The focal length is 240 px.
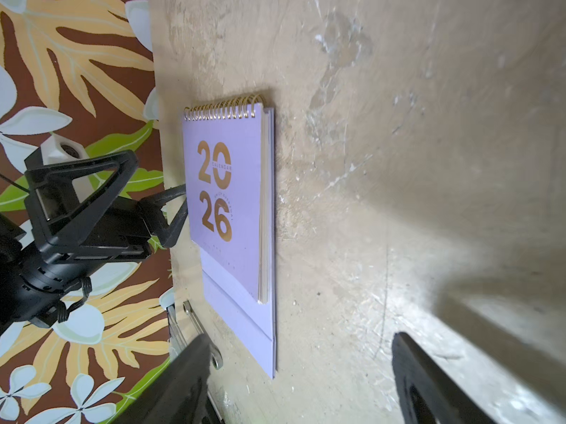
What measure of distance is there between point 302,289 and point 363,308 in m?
0.05

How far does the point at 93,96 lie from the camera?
38.1cm

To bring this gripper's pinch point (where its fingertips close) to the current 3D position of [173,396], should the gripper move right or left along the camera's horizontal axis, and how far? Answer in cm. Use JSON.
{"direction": "left", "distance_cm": 3.9}

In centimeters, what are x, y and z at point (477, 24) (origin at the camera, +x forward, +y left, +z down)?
(7.3, -6.4, -5.7)

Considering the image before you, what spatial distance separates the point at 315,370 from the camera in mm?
171

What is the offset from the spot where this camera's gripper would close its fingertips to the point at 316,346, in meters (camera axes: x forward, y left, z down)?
(0.070, -0.016, 0.038)

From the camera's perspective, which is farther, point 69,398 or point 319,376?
point 69,398

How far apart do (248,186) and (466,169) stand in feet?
0.45

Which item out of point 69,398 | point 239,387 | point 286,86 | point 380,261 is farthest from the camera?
point 69,398

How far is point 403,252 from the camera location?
0.10 metres

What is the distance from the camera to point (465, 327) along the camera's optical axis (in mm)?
90

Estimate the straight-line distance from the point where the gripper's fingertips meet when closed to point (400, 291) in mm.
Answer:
52

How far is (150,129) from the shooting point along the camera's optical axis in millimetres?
439

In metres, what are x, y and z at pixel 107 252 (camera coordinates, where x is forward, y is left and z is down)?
(0.235, 0.163, 0.035)

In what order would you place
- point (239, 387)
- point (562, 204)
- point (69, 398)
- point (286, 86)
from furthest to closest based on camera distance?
point (69, 398) → point (239, 387) → point (286, 86) → point (562, 204)

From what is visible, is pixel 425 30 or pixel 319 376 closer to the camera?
pixel 425 30

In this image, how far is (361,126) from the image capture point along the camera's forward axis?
0.368ft

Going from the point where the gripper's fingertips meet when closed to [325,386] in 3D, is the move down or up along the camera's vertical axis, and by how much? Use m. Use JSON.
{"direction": "down", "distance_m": 0.063}

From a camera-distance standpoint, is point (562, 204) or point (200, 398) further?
point (200, 398)

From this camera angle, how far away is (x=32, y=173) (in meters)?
0.20

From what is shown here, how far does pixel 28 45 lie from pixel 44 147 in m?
0.17

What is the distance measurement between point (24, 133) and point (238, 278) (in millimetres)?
371

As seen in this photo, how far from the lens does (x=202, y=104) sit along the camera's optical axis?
0.25 m

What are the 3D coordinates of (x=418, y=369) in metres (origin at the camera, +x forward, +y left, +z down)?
(0.072, -0.043, 0.046)

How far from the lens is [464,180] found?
0.08 m

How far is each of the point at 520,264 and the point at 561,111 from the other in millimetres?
45
